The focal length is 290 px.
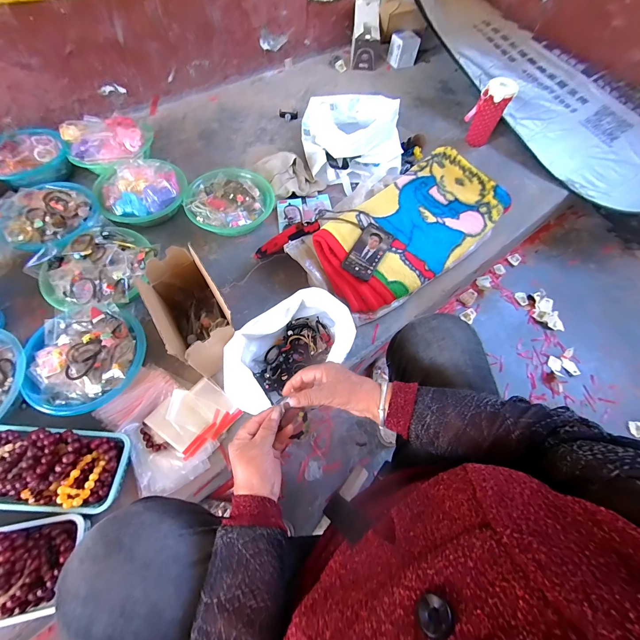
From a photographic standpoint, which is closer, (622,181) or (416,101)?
(622,181)

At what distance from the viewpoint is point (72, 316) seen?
2.015ft

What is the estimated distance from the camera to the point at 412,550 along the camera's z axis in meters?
0.238

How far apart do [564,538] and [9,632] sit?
82.8 centimetres

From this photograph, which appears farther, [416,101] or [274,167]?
[416,101]

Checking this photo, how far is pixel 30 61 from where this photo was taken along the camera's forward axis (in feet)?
2.743

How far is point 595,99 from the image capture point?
120.2 cm

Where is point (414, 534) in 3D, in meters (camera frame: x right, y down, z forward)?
(0.080, 0.182, 0.250)

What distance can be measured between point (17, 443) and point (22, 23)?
3.513 ft

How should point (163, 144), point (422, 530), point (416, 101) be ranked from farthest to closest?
point (416, 101) > point (163, 144) > point (422, 530)

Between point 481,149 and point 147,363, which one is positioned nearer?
point 147,363

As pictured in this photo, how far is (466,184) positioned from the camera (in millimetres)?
841

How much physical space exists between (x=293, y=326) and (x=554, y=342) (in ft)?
2.974

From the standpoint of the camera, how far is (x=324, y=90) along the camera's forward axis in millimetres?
1261

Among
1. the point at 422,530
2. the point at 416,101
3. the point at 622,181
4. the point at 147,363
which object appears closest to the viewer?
the point at 422,530

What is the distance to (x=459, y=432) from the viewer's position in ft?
1.147

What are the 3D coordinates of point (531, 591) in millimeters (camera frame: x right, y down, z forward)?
(127, 164, 177)

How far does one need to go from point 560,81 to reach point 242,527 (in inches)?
73.99

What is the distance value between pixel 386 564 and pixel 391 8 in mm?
1859

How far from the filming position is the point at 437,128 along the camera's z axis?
1218 mm

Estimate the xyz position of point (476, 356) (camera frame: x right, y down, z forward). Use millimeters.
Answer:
(231, 54, 433)

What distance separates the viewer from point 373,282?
0.718 metres

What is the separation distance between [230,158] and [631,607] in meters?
1.215
